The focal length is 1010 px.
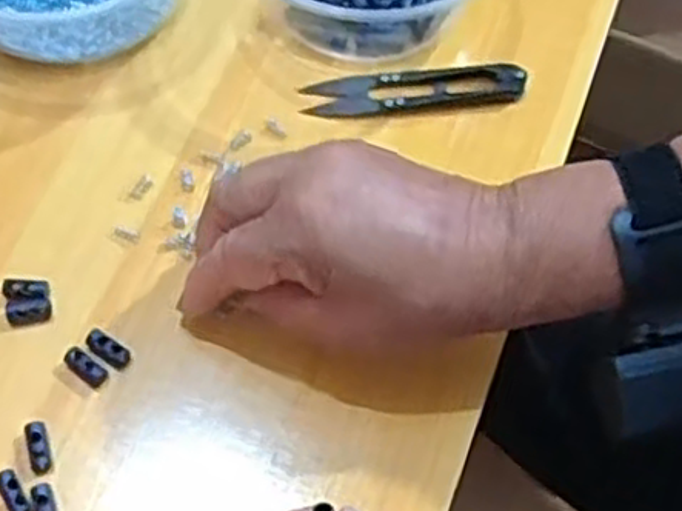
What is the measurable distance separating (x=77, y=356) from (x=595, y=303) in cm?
20.3

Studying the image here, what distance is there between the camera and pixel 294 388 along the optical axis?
407mm

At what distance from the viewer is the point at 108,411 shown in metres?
0.399

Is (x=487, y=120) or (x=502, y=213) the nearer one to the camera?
(x=502, y=213)

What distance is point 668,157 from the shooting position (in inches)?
14.26

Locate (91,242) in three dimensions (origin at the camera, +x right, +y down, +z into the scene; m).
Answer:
(-0.108, -0.006, 0.434)

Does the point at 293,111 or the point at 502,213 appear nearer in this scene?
the point at 502,213

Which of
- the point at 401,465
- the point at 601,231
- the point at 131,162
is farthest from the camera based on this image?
the point at 131,162

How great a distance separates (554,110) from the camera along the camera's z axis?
0.475 m

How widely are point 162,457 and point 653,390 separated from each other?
7.33 inches

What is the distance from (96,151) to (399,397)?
179 millimetres

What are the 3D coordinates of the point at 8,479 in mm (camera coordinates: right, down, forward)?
(-127, 85, 379)

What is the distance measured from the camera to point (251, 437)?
39.8cm

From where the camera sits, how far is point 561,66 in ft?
1.592

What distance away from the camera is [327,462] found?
0.394m

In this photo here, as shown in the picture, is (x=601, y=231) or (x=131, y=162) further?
(x=131, y=162)

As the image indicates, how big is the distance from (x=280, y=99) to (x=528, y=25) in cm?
12.6

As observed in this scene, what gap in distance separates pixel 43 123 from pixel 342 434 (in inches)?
7.98

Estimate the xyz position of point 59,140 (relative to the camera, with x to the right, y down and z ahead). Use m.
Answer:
(-0.129, -0.053, 0.462)

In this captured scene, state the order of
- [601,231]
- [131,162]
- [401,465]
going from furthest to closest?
[131,162]
[401,465]
[601,231]

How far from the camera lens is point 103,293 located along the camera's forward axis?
1.383 feet

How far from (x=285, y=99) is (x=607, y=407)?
20.6 centimetres

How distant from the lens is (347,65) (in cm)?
48.2
